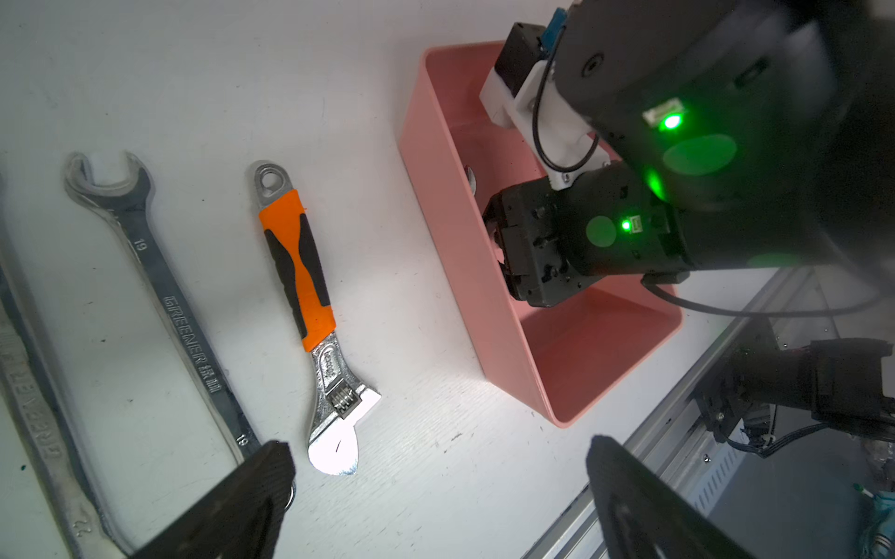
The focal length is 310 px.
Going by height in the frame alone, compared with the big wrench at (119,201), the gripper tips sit lower.
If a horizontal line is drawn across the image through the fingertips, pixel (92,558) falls below it.
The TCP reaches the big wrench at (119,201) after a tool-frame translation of 7.4 in left, 1.7 in up and 4.6 in forward.
